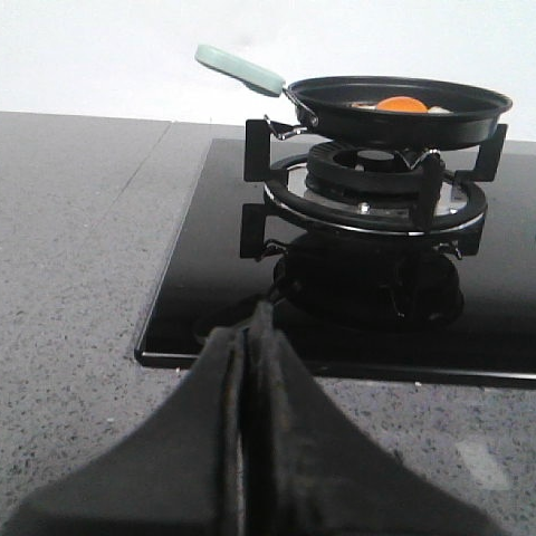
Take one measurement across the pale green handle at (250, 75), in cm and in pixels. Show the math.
Real span: about 6.3 cm
Opposite edges: (197, 51), (283, 90)
Span in the image = sqrt((283 - 197)^2 + (90 - 51)^2) = 94 px
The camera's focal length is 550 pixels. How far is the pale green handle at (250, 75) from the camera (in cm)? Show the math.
Distance = focal length * real span / span in the image = 550 * 6.3 / 94 = 36.9 cm
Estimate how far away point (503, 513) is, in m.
0.19
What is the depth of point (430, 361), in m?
0.26
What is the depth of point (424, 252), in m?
0.36
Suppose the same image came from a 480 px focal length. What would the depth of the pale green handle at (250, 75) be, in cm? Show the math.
Distance = focal length * real span / span in the image = 480 * 6.3 / 94 = 32.2 cm
